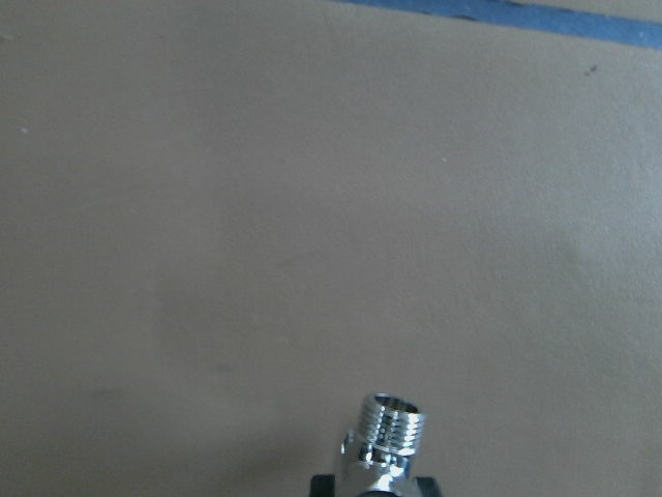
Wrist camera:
> I'd like the distance from the camera to the point at (366,49).
(A) 651 mm (B) 349 mm (C) 187 mm (D) 100 mm
C
> How much more depth does the point at (218,29) have than the point at (385,412)?
(A) 61 mm (B) 88 mm (C) 126 mm (D) 43 mm
D
> How far from the camera would you say the point at (434,129) is?
(A) 187 mm (B) 297 mm (C) 473 mm
A
> What's the camera's distance to the point at (239,49)?
(A) 623 mm (B) 1139 mm (C) 341 mm (D) 186 mm
D
> camera to the point at (621,479) distance pls
(A) 189 mm (B) 124 mm (C) 82 mm (D) 54 mm
A
> What is the distance between the point at (218,29) and the point at (420,63), measured point to point?
(A) 127 mm (B) 321 mm (C) 80 mm (D) 202 mm
C
